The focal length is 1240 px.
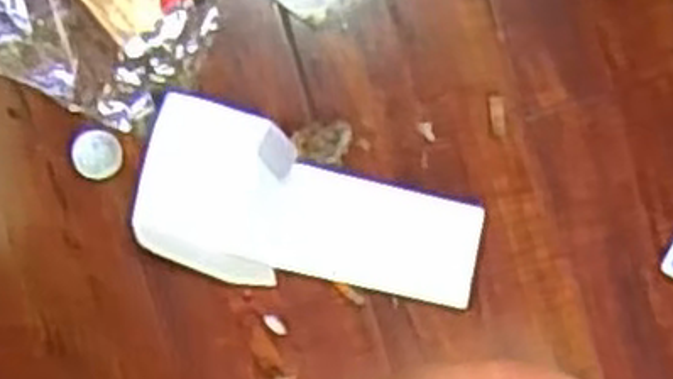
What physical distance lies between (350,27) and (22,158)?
235 millimetres

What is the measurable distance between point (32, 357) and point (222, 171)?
174mm

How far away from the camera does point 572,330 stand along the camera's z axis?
868 mm

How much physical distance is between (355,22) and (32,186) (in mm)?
242

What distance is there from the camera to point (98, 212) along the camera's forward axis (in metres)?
0.81

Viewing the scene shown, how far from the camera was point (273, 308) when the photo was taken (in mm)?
834

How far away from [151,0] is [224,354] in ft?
0.78

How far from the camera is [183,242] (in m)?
0.81

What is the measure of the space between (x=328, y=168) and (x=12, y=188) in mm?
207

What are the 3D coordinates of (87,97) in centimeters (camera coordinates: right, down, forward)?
(-16.1, -6.0, 79.5)

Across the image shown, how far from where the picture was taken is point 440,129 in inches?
33.76

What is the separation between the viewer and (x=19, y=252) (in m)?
0.80

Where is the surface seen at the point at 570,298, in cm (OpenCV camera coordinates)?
(16.4, 7.6, 86.9)

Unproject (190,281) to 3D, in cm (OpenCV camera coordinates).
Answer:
(-9.8, 6.1, 82.1)

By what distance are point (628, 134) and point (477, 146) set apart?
110 millimetres

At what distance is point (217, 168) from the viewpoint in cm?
81.1

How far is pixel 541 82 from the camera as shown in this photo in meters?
0.87

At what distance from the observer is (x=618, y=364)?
0.88m
